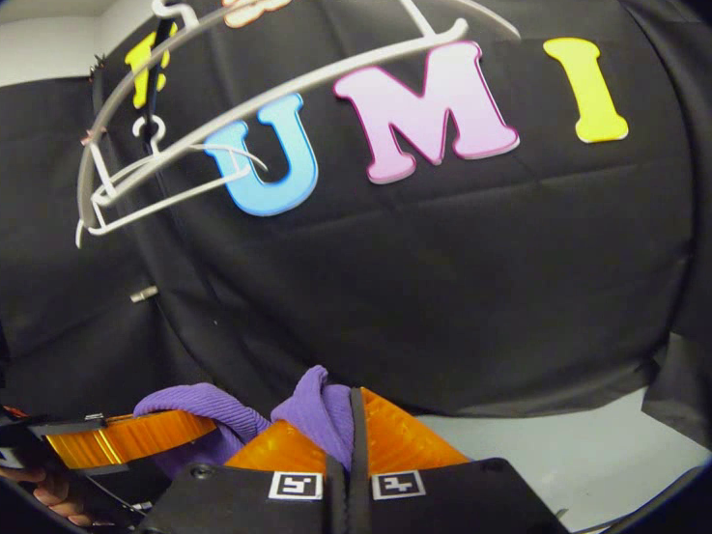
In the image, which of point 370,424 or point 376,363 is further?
point 376,363

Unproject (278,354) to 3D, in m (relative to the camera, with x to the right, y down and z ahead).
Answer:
(-0.246, 0.325, 0.944)

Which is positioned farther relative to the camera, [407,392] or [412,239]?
[407,392]

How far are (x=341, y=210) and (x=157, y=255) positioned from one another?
0.68 m

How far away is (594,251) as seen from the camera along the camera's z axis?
570 mm

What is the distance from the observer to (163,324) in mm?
996

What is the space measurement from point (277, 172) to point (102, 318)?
84.0 centimetres

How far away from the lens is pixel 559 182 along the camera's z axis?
1.754 ft

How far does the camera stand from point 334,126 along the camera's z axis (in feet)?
2.02

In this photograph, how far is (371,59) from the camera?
0.13m

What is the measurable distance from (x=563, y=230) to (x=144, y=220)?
47.68 inches

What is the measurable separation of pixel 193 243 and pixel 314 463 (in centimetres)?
91.1

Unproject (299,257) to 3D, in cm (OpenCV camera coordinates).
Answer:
(-14.0, -2.7, 76.5)

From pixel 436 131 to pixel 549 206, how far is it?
0.30 meters

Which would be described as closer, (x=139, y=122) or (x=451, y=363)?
(x=139, y=122)

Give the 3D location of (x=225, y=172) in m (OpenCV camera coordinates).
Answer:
(-0.347, -0.283, 0.736)

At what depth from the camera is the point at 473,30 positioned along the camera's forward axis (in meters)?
0.44

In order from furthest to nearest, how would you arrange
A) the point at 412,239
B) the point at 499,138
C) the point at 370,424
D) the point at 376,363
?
the point at 376,363, the point at 412,239, the point at 499,138, the point at 370,424

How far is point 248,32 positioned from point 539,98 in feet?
2.45

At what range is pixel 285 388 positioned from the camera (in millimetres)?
1021

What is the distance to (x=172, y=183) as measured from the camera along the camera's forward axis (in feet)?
2.58

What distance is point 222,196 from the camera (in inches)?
29.71

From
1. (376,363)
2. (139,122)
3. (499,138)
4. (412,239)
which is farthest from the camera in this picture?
(376,363)
